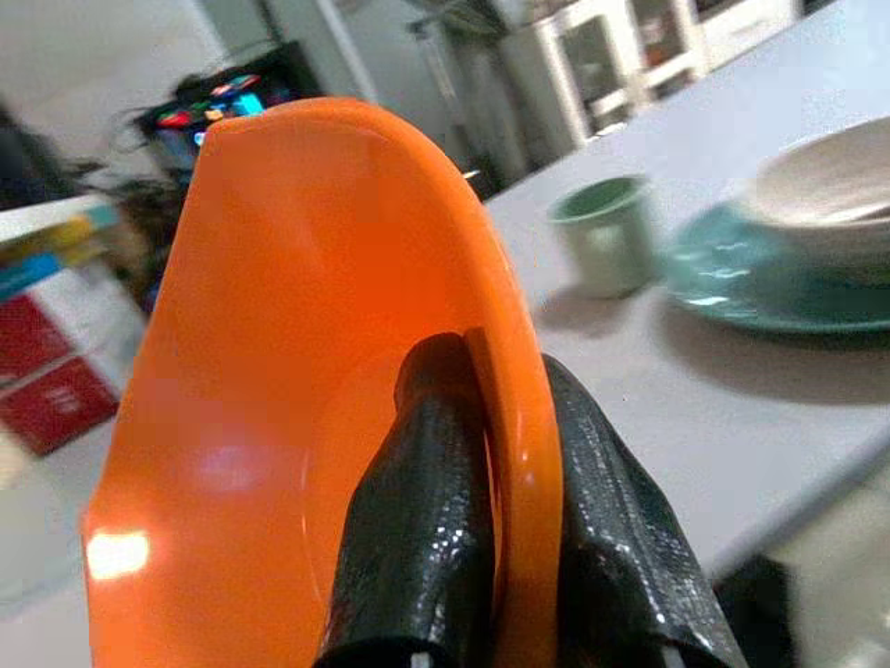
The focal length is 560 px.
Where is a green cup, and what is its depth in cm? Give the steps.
Position in the image: (604, 230)
Endpoints: (594, 184), (613, 297)
Span in pixels = sqrt((613 - 594)^2 + (297 - 184)^2) = 115 px
Actual span: about 9.6 cm
Distance = focal length * actual span / span in pixels = 560 * 9.6 / 115 = 46.7 cm
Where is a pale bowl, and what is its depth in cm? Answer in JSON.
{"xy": [828, 176], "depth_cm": 36.7}
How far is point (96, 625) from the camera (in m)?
0.173
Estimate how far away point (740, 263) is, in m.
0.375
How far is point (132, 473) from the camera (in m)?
0.187
